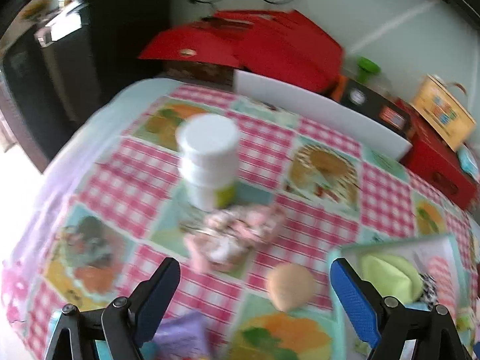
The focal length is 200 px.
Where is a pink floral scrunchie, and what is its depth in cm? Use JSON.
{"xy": [233, 238], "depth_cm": 19.7}
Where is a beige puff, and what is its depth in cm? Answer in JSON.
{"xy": [289, 290], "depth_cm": 18.7}
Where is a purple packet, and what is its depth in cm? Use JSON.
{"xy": [185, 357], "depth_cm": 14.1}
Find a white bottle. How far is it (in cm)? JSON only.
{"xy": [208, 162], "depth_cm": 15.6}
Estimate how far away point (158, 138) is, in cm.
27.4
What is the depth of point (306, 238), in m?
0.235
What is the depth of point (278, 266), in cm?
20.2
